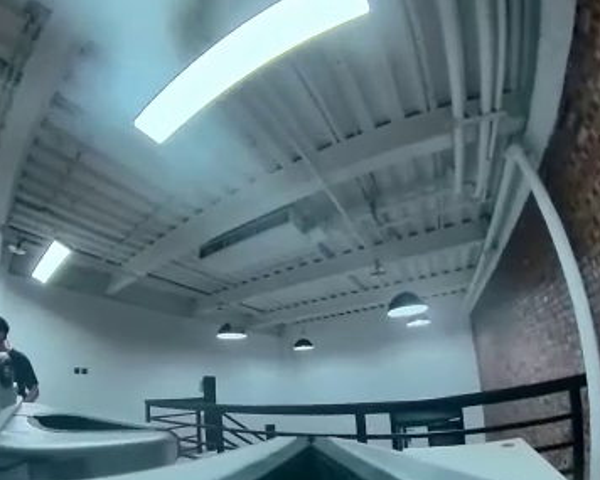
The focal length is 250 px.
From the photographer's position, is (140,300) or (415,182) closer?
(415,182)

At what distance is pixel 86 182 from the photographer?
2.17 metres

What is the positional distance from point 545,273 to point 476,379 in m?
4.60

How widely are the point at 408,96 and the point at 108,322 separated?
4.96 m

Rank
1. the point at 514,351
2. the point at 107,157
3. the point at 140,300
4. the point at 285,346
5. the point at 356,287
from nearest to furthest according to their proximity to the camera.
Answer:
the point at 107,157
the point at 514,351
the point at 140,300
the point at 356,287
the point at 285,346

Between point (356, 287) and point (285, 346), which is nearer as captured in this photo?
point (356, 287)

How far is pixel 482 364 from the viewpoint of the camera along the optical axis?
431.5cm

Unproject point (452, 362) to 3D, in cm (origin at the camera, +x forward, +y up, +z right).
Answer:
(484.8, -267.6, 356.9)

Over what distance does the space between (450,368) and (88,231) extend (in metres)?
7.17

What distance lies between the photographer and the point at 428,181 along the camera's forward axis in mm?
2438

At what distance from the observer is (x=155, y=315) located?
4334 millimetres

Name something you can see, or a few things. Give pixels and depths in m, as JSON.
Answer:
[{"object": "white table", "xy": [528, 462], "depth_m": 0.478}]

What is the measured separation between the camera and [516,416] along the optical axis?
2149mm

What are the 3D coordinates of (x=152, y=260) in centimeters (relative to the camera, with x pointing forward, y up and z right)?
(307.7, -18.4, -188.6)

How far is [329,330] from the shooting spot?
6333 mm

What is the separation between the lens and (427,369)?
4992 mm

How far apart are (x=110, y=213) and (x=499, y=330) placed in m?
5.32

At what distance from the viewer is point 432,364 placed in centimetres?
500.3
